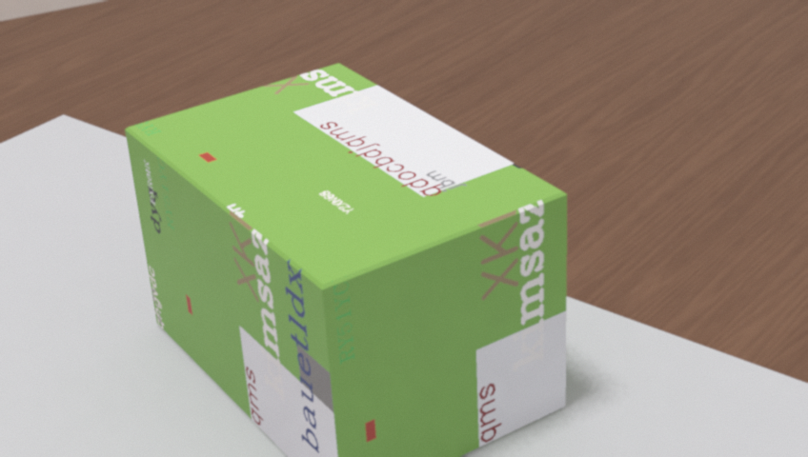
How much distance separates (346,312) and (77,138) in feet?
0.886

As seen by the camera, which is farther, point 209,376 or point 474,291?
point 209,376

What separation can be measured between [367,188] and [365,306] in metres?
0.044

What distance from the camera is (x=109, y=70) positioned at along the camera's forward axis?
3.089 m

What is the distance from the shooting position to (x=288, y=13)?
3.337 m

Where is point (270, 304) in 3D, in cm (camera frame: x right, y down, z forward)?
(-3.5, 2.0, 36.4)

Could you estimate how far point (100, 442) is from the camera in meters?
0.400

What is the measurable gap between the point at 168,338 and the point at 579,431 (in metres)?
0.136

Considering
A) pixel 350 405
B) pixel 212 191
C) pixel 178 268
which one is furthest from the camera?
pixel 178 268

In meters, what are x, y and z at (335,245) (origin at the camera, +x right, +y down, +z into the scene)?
(-0.017, 0.004, 0.350)

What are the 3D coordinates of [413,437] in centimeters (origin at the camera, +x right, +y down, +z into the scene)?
(0.2, 5.5, 37.2)

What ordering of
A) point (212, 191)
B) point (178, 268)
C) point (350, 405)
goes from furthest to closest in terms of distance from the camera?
point (178, 268), point (212, 191), point (350, 405)

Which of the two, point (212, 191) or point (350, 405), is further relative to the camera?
point (212, 191)

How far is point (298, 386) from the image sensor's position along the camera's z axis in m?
0.366

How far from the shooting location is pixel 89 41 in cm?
324.8

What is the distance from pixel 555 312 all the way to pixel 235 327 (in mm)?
88

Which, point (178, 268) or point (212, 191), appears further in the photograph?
point (178, 268)

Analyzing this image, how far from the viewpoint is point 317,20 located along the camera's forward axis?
3.289 metres

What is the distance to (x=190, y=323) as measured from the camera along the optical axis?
42.3 cm

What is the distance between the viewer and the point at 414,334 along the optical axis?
0.357m

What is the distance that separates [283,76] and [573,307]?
2607mm

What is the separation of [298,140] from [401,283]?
0.074 meters

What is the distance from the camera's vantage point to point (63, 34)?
129.64 inches
